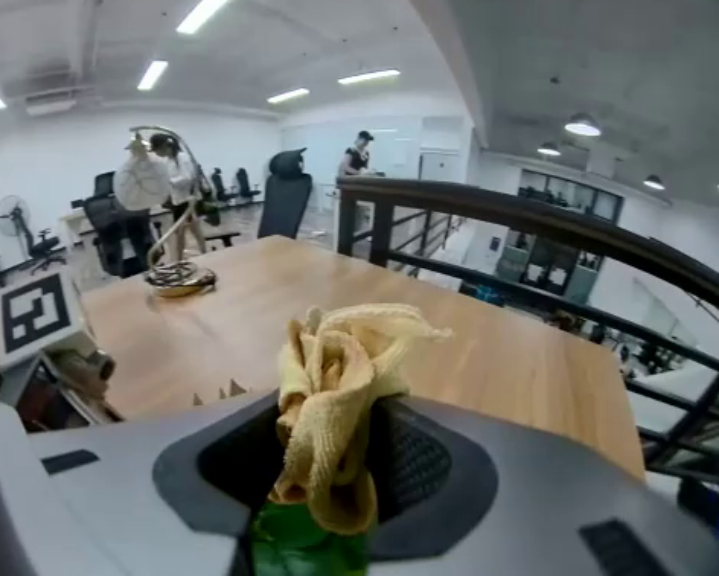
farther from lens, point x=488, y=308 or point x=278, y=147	point x=278, y=147
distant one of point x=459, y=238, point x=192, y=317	point x=459, y=238
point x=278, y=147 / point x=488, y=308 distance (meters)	6.81
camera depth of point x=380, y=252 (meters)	0.76
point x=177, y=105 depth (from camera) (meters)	3.14
